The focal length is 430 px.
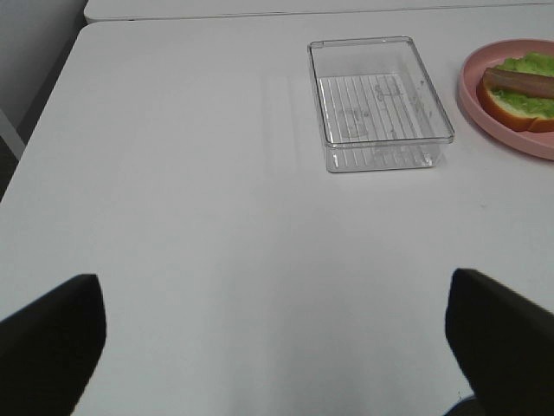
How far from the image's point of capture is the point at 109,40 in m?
0.654

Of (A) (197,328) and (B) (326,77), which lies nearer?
(A) (197,328)

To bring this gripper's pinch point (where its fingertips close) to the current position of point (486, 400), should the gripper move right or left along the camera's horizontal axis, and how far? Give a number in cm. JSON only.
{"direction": "right", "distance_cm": 5.1}

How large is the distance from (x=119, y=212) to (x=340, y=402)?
280 millimetres

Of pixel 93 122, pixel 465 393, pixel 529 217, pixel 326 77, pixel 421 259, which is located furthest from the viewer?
pixel 326 77

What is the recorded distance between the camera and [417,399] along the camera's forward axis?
1.075ft

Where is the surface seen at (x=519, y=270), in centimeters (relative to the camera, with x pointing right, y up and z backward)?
(22.4, -7.5, -39.5)

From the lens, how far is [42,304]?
0.097m

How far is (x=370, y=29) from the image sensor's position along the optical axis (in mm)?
657

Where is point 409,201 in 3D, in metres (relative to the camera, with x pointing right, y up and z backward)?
(0.140, -0.013, -0.449)

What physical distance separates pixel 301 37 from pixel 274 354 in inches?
18.55

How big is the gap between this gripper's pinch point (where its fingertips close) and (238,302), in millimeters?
271

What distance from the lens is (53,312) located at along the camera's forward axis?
0.311 feet

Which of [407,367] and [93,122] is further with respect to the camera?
[93,122]

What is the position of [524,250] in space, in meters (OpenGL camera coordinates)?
(0.235, -0.058, -0.408)

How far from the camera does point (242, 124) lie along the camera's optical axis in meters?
0.530

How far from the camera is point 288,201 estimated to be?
0.452 m

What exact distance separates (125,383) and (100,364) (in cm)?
2.7

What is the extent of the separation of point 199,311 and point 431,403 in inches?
7.84

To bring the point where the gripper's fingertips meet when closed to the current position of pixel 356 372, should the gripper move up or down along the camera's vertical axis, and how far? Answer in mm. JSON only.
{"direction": "down", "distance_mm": 113}

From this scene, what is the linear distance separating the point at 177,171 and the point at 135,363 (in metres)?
0.210

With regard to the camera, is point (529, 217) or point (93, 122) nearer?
point (529, 217)

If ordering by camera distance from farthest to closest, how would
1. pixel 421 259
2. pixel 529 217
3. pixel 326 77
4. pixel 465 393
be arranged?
pixel 326 77
pixel 529 217
pixel 421 259
pixel 465 393

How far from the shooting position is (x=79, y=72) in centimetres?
60.5

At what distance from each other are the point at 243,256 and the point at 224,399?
4.95 inches

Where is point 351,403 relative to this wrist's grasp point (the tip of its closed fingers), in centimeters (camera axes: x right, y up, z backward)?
(5.7, -13.1, -20.6)

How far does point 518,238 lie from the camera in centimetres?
41.8
